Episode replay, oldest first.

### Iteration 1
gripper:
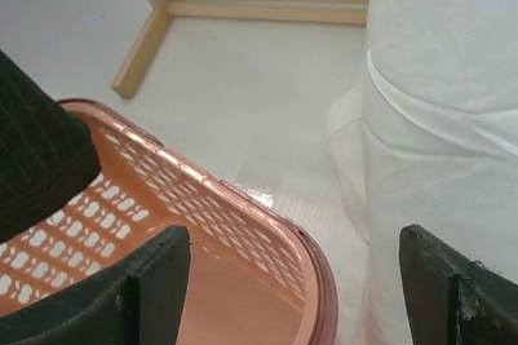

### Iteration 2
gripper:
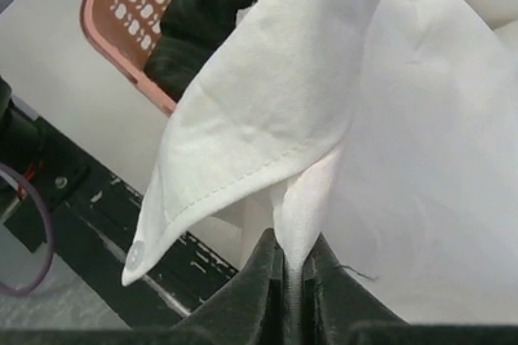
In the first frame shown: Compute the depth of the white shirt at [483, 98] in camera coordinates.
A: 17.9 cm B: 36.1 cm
A
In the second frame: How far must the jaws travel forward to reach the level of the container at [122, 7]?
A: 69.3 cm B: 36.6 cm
B
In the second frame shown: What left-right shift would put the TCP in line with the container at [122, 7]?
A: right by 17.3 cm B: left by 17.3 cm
B
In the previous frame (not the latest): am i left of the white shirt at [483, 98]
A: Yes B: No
A
